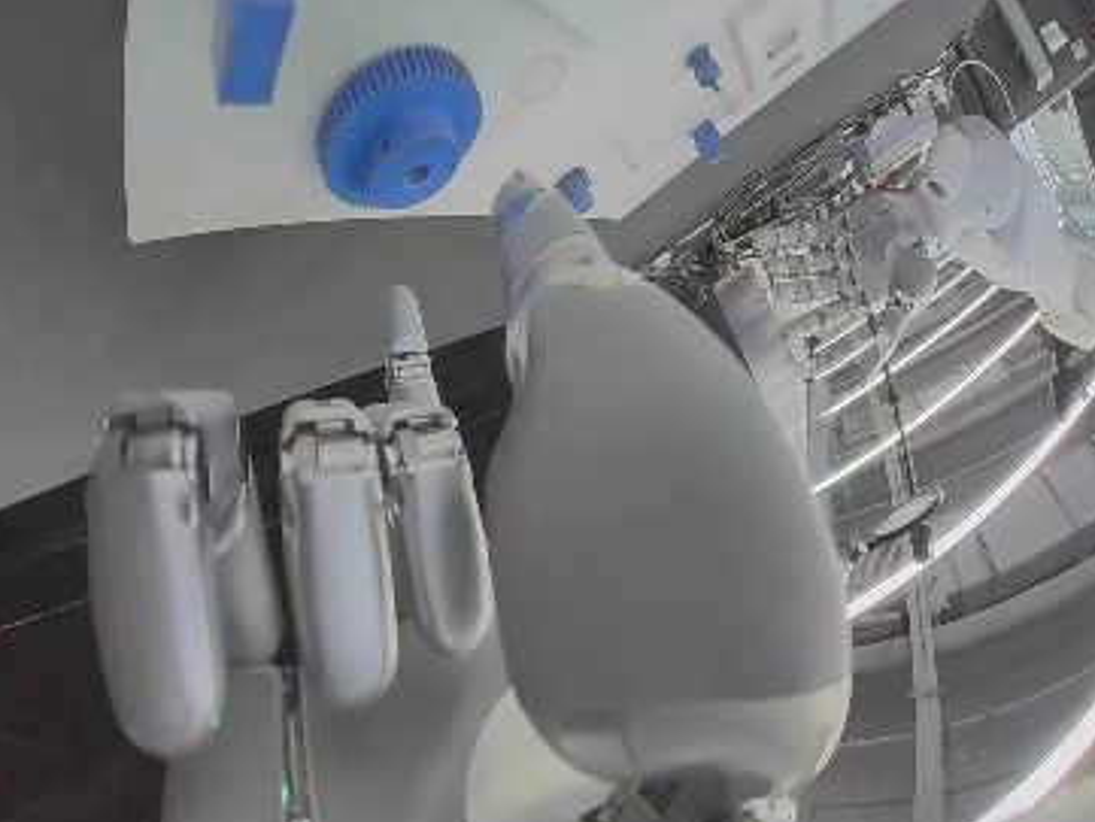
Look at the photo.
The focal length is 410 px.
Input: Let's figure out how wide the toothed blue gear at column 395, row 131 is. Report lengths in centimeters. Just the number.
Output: 5.8
